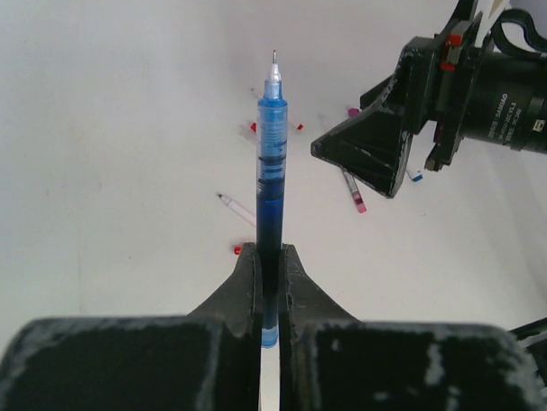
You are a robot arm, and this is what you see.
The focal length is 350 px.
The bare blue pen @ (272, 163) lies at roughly 11.0 cm from the camera.
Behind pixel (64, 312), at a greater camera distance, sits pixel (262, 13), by 20.4 cm.
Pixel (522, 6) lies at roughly 79.9 cm from the camera.
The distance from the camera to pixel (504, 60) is 21.5 cm.
